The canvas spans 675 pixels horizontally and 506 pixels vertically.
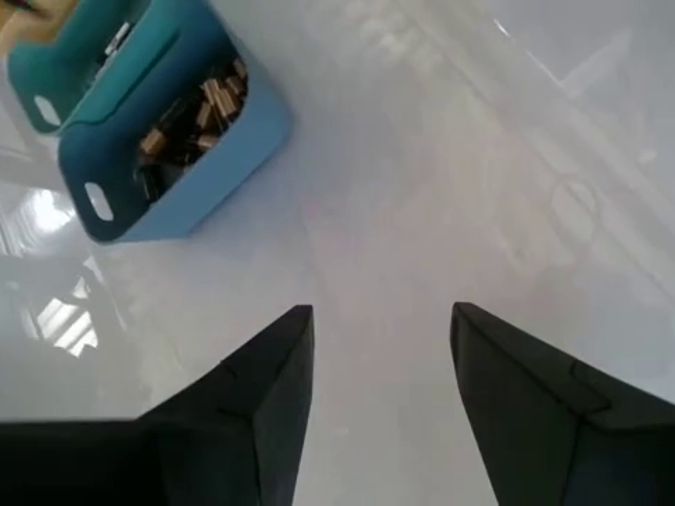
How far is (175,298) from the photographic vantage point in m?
0.34

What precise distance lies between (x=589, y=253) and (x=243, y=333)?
212mm

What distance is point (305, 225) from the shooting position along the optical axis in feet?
0.97

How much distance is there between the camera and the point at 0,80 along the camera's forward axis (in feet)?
1.55

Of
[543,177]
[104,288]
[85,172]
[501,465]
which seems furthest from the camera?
[104,288]

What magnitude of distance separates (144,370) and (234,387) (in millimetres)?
317

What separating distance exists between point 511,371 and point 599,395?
0.049ft

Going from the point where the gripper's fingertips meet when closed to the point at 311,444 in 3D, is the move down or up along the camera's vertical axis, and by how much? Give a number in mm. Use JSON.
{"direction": "down", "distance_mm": 99}

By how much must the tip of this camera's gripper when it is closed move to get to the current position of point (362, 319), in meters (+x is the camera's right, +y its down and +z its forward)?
(0.004, 0.021, 0.163)

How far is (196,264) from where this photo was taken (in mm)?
333

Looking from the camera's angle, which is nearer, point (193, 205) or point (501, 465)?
point (501, 465)

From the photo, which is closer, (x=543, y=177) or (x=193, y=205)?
(x=543, y=177)

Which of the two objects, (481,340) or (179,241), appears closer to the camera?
(481,340)

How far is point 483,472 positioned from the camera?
23.5 centimetres

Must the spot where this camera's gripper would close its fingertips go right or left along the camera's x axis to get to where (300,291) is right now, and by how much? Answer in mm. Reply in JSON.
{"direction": "left", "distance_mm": 35}

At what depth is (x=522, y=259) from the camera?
23.6cm

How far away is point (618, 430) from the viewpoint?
54 mm

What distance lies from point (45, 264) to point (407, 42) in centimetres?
36.1

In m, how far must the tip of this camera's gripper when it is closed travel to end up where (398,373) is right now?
0.16

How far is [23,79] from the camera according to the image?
1.167ft

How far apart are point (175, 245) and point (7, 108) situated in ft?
0.92

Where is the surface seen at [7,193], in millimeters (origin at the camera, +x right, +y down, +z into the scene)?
(-324, -59, 448)

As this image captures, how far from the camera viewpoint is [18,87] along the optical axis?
350 mm

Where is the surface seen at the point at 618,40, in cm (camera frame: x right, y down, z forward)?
(13.9, -10.6, 22.5)

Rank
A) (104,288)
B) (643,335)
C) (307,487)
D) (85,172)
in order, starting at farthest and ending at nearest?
1. (104,288)
2. (85,172)
3. (307,487)
4. (643,335)

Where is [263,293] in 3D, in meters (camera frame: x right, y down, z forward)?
(-0.049, 0.026, 0.304)

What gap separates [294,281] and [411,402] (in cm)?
10.3
